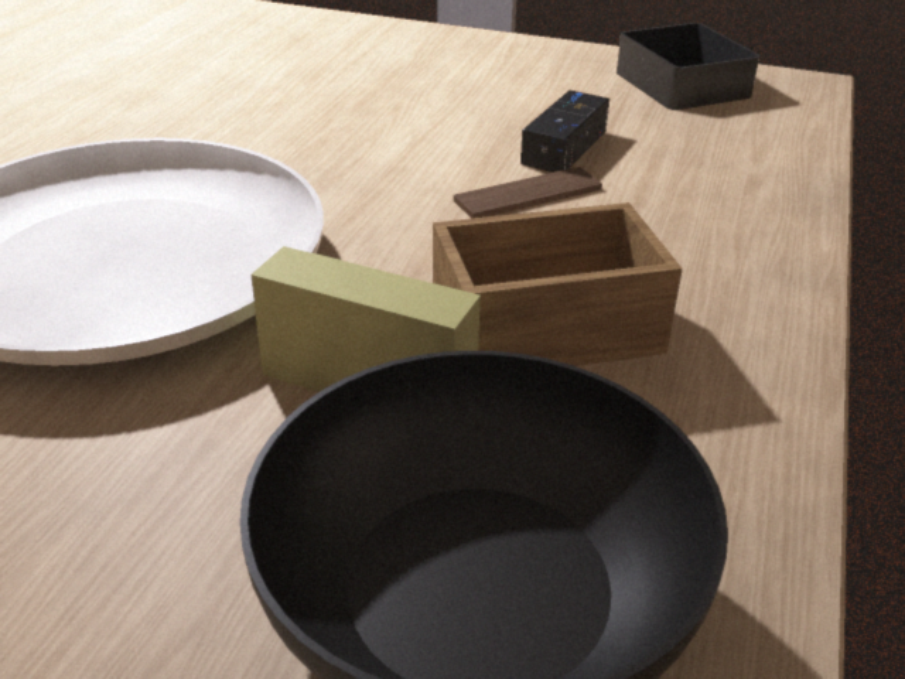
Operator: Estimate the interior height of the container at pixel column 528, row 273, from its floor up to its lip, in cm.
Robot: 3.9
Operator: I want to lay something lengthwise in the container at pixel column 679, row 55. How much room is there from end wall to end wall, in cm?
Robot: 7.3
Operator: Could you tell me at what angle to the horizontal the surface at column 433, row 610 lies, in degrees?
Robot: 0
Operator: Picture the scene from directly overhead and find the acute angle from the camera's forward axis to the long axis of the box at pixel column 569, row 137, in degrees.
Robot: 28
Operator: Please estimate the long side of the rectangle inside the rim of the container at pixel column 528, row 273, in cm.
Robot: 8.3
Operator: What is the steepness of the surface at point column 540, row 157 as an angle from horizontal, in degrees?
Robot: 90
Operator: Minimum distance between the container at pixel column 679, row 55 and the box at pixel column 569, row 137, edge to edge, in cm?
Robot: 6.1
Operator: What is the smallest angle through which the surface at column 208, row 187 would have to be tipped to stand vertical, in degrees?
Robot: 69
